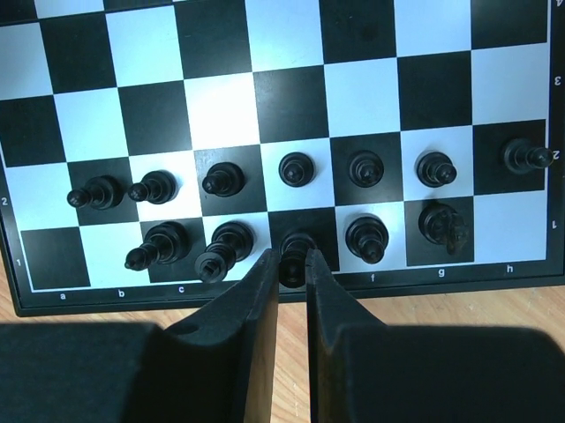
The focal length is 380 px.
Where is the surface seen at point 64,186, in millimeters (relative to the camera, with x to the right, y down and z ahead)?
(-104, -12, 189)

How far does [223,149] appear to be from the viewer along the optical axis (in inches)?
6.88

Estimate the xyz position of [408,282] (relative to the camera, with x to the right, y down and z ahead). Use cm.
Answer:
(6.0, 3.4, 17.6)

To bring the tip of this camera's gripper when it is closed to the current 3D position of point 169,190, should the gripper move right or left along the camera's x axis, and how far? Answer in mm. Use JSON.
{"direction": "left", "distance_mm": 56}

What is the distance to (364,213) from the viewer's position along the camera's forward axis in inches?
6.77

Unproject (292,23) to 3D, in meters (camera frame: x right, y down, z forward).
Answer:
(0.005, -0.080, 0.161)

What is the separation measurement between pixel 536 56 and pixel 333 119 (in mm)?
89

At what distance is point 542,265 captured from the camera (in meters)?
0.167

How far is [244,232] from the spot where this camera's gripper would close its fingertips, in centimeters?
3.5

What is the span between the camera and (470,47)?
15.3cm

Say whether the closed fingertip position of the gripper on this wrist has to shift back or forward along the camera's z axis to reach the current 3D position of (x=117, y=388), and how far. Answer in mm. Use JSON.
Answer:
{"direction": "back", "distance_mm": 117}

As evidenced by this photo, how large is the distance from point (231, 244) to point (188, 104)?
66 mm

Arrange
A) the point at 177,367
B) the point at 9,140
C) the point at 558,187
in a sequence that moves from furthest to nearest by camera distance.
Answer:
the point at 9,140 > the point at 558,187 > the point at 177,367

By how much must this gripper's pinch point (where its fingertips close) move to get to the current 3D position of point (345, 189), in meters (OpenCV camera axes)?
(0.024, -0.028, 0.022)

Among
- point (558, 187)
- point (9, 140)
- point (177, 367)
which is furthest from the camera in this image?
point (9, 140)

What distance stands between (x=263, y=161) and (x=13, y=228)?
0.429ft

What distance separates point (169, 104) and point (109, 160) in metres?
0.040

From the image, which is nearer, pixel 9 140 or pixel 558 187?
pixel 558 187

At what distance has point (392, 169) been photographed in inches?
6.55

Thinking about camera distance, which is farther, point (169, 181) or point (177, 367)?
point (169, 181)

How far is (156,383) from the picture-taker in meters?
0.039

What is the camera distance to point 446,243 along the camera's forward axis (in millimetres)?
157

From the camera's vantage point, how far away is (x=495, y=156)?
160mm

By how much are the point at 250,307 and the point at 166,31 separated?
0.136 meters

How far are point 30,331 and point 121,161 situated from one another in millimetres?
160

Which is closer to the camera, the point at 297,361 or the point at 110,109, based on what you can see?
the point at 110,109

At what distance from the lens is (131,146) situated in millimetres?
180
